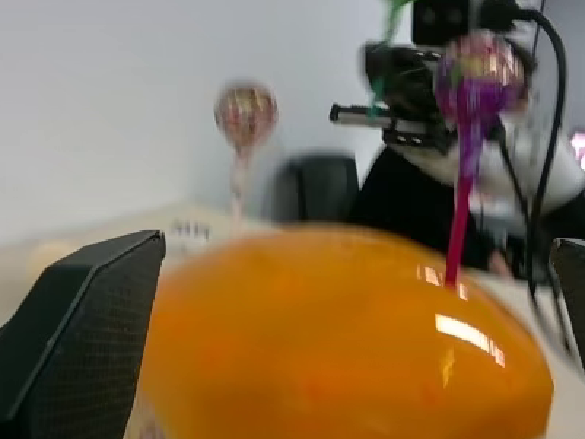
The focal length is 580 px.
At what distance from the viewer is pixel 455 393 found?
136 millimetres

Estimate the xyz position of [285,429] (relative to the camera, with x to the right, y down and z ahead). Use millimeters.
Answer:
(-2, 47, 129)

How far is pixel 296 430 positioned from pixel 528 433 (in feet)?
0.213

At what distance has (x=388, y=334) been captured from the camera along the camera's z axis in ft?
0.479

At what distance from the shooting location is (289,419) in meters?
0.130

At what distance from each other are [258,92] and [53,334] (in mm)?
162

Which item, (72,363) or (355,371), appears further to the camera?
(355,371)

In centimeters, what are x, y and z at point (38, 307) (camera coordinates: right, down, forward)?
(-3.0, 1.0, 7.0)

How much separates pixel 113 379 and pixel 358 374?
0.233 feet

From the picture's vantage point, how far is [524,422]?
0.145 meters

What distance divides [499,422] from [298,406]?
5.1 cm

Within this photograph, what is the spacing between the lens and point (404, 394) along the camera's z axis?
0.437ft

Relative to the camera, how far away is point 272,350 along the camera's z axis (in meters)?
0.141

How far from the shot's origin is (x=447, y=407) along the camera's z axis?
0.438ft

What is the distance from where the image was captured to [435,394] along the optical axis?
13.4 centimetres

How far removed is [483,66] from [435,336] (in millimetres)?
72

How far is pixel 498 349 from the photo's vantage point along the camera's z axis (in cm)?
15.2

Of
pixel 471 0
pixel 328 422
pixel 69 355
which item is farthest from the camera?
pixel 471 0

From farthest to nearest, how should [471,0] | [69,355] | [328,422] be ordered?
1. [471,0]
2. [328,422]
3. [69,355]

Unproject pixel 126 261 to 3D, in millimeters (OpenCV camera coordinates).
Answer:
(-25, 6, 86)

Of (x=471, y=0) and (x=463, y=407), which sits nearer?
(x=463, y=407)

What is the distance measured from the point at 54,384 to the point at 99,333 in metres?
0.012

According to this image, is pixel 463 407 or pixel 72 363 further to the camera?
pixel 463 407
